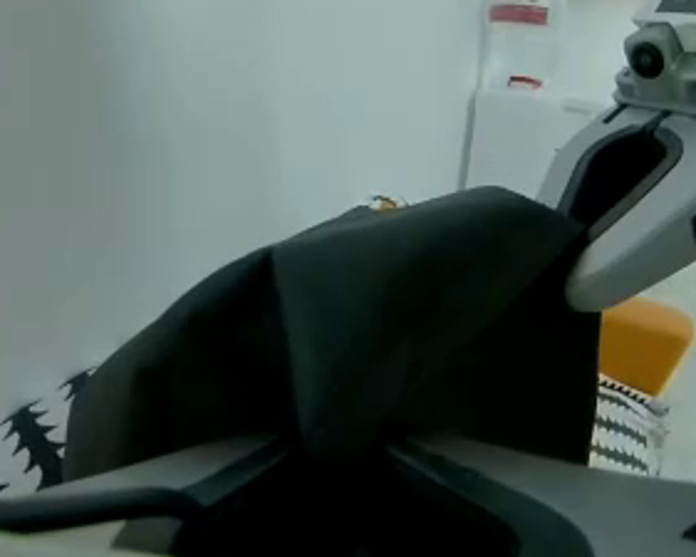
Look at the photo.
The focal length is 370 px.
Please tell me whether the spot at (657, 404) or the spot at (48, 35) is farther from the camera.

spot at (657, 404)

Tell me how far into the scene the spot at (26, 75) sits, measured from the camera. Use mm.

204

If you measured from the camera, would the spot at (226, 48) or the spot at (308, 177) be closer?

spot at (226, 48)

